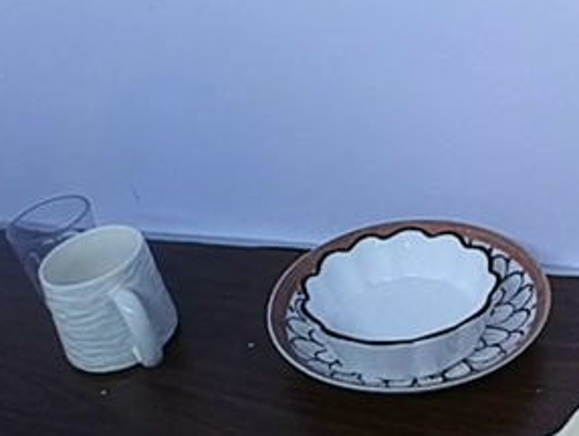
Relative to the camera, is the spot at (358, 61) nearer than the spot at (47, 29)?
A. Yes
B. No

A.

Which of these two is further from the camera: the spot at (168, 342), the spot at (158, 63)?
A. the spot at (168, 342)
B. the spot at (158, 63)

B.

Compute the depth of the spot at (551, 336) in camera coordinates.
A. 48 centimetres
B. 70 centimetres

A.

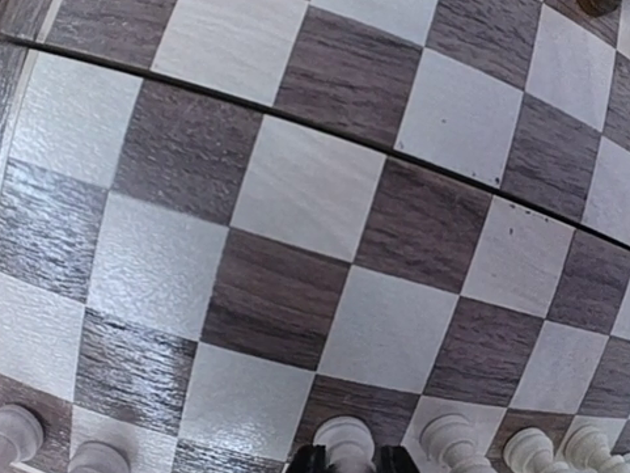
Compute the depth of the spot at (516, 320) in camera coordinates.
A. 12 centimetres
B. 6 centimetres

A.

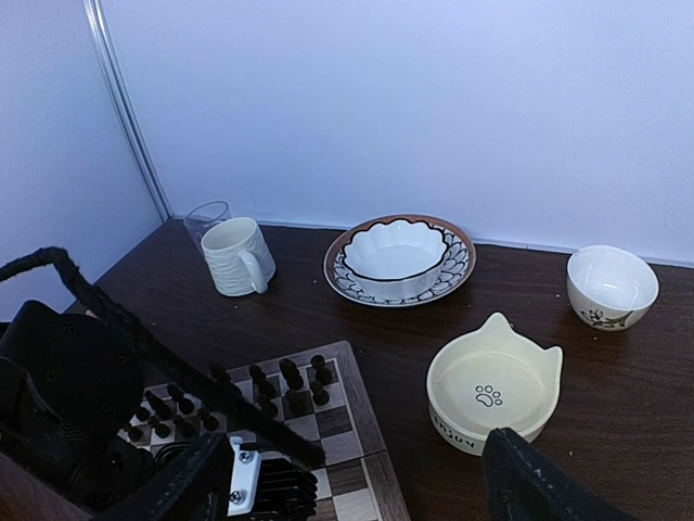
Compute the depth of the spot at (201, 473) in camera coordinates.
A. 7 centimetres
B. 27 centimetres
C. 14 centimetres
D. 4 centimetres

A.

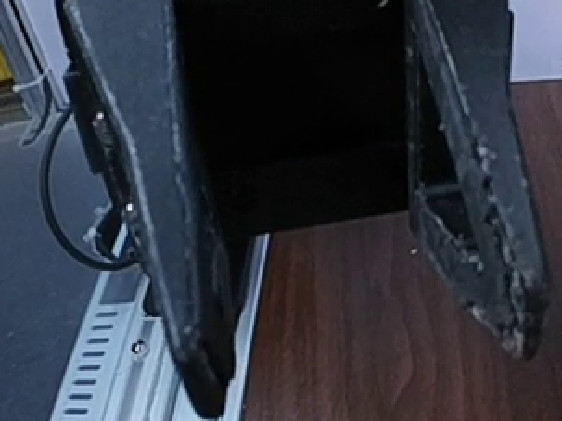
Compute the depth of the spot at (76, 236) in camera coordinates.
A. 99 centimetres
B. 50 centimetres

B.

